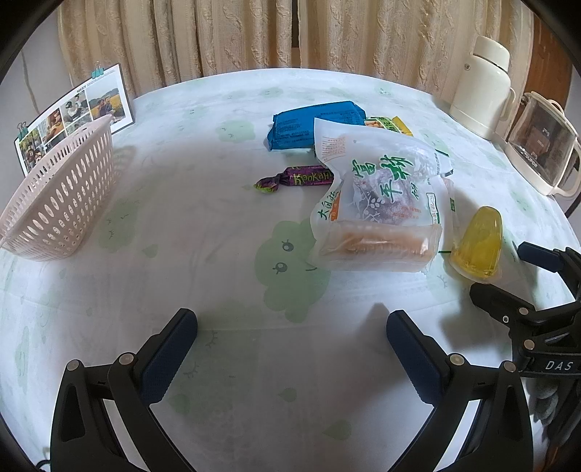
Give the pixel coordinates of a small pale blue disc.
not in the image
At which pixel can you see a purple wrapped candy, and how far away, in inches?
(x=298, y=179), 6.6 inches
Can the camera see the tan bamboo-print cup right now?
nope
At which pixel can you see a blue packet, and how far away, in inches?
(x=294, y=128), 7.5 inches
